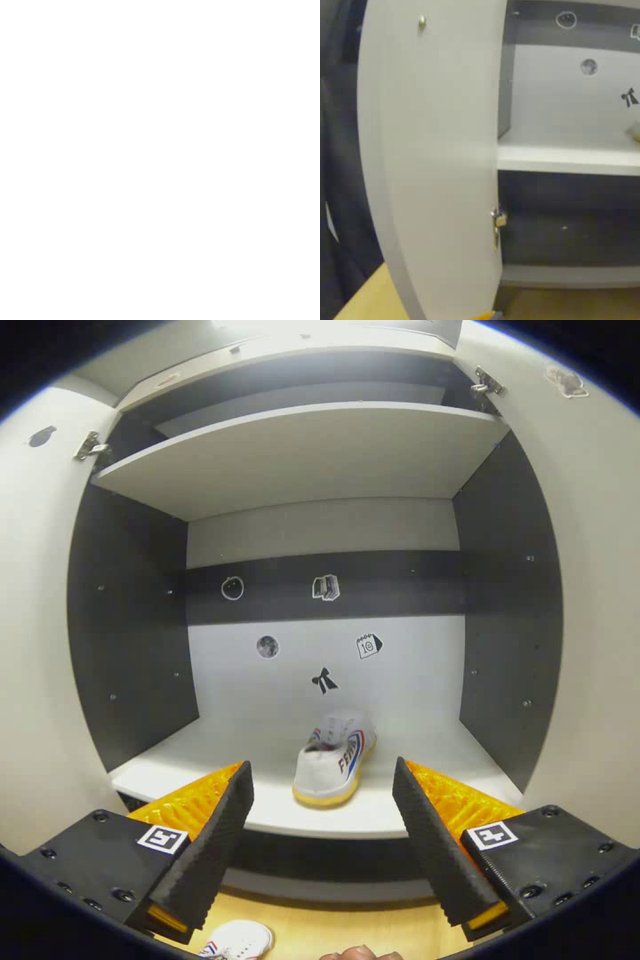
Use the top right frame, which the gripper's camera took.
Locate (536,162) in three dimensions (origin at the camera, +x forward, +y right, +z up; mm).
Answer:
(394, 75, -4)

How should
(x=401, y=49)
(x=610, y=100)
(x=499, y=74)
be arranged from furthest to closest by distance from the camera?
(x=610, y=100) > (x=499, y=74) > (x=401, y=49)

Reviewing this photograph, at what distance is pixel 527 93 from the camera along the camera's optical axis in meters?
0.60

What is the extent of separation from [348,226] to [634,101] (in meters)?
0.85

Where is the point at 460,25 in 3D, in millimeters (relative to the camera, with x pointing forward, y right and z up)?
(233, -24, 127)

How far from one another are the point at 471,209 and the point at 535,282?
19.5 centimetres

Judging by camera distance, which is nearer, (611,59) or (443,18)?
(443,18)

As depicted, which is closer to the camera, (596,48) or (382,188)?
(382,188)

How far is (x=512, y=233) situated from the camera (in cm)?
55.9

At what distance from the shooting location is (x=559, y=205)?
2.094 ft

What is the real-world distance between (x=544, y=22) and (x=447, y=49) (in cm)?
42.8

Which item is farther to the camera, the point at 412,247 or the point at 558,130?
the point at 558,130

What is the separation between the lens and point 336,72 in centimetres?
72.6

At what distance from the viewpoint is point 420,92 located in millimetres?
185

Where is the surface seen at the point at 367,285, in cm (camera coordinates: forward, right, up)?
(57.2, -26.5, -29.1)

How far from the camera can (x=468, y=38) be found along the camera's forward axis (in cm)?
25.8

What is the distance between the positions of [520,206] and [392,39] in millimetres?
566

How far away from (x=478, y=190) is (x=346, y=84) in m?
0.60

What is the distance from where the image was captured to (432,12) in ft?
0.57

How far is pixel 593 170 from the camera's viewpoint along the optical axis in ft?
1.21

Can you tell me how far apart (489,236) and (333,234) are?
2.273ft

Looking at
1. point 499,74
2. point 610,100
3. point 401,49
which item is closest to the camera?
point 401,49

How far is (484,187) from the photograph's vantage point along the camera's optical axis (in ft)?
1.19
